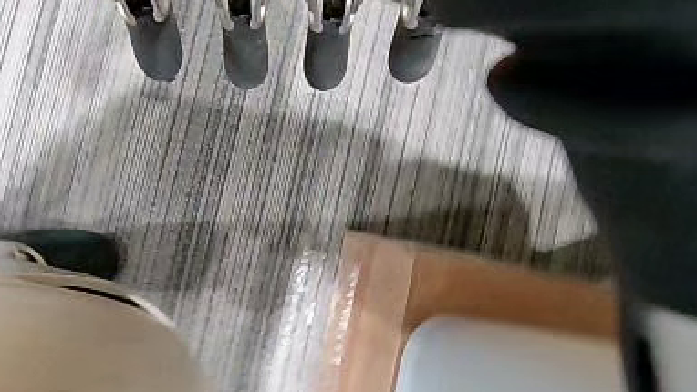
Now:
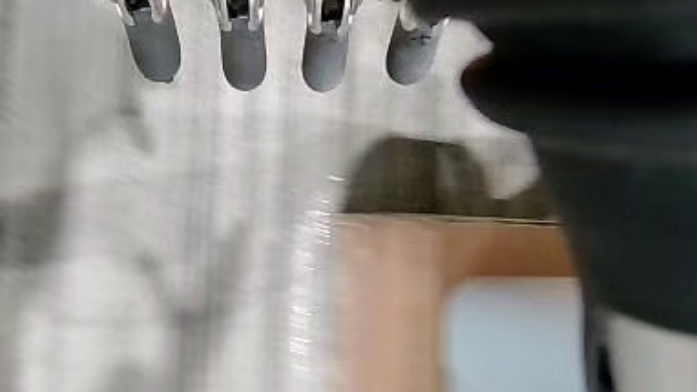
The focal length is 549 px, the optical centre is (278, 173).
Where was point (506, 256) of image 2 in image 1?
[483, 296]
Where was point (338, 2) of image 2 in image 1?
on the gripper
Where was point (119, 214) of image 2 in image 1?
[112, 197]
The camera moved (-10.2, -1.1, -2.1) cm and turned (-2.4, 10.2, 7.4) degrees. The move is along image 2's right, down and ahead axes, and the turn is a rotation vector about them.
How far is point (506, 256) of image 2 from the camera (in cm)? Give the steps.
In image 1: (483, 296)
Lens distortion: small
Corrected for the turn = (483, 296) rotated by (2.4, -10.2, -7.4) degrees = (388, 247)
Parallax in x = 388 − 506 = -118 px
Pixels from centre = 388 − 278 = 110 px
Depth = (focal length × move right − pixels from centre × move ahead) / parallax = (549 × (-10.2) − 110 × (-2.1)) / (-118) = (-5599.8 − (-231)) / (-118) = -5368.8 / (-118) = 45.5 cm
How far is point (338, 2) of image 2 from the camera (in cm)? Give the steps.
In image 1: it moves with the camera, so can't triangulate
Estimated depth ≈ 15.7 cm
